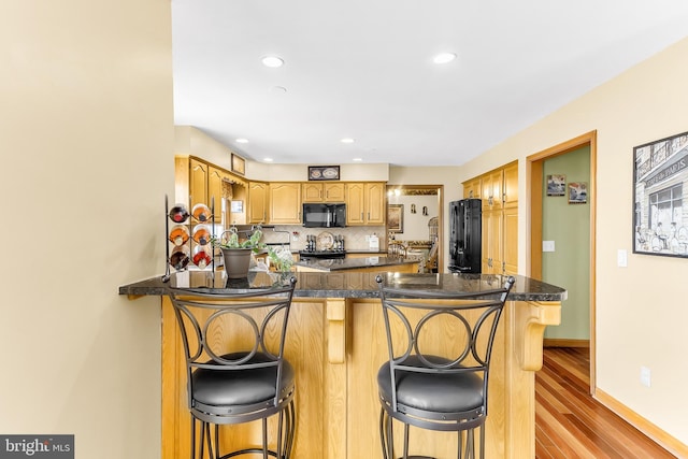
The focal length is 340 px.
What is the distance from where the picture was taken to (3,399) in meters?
0.92

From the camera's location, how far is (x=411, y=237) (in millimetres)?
9914

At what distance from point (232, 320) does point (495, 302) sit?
47.4 inches

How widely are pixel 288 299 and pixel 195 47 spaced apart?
1854mm

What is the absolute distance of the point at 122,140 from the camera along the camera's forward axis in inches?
55.7

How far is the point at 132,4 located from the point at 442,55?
5.77 ft

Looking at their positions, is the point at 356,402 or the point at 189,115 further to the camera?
the point at 189,115

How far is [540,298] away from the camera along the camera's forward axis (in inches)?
54.0

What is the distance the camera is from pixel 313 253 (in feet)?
19.0

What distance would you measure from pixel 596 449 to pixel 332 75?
3.08 meters

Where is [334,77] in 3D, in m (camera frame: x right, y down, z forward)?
(-0.07, -1.16, 2.60)

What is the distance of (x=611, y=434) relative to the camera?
229 cm

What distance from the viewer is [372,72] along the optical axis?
98.9 inches

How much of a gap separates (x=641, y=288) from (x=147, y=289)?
10.0 ft

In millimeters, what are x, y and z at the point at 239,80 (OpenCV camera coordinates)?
(-815, -1161, 2631)

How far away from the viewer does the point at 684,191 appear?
79.6 inches

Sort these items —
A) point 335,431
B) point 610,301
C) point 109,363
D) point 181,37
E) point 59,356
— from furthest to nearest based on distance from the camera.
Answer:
point 610,301, point 181,37, point 335,431, point 109,363, point 59,356

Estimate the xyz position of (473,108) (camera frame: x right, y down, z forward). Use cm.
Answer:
(124, -116, 324)

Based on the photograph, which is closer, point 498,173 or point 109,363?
point 109,363

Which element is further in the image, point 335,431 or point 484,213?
point 484,213

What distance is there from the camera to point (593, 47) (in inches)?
84.5

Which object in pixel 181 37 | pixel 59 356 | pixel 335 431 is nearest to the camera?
pixel 59 356

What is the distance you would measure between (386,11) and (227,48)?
3.42 ft
